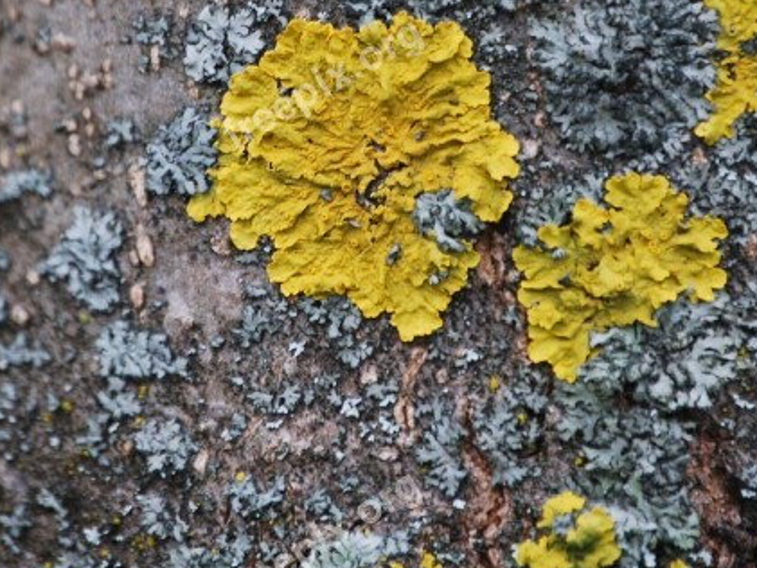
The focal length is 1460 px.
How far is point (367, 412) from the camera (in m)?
0.211
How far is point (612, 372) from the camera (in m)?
0.208
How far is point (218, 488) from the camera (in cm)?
21.4
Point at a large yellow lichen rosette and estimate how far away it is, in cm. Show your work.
Position in the image: (362, 164)
Edge pixels: (351, 31), (373, 315)
Size in the image = √((373 - 351)² + (315 - 31)²) = 285 px
Actual size ≈ 4.1 cm
Depth = focal length · actual size / size in the image = 1460 · 4.1 / 285 = 21.0 cm
